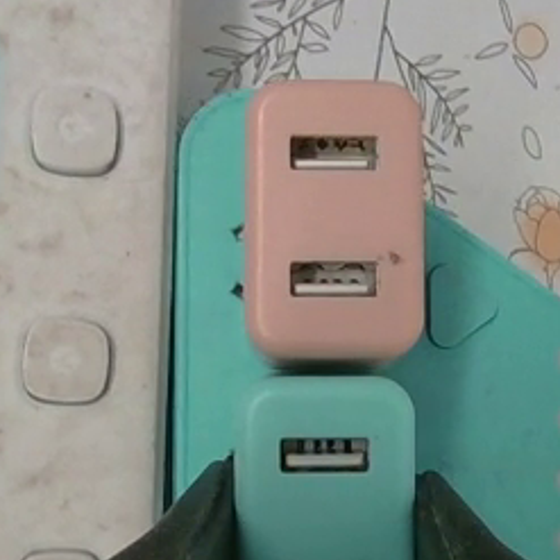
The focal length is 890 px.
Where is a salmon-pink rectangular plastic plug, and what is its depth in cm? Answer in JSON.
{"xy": [332, 157], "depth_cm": 12.7}
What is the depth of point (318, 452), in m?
0.126
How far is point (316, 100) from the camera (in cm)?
12.5
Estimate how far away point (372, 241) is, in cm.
12.6
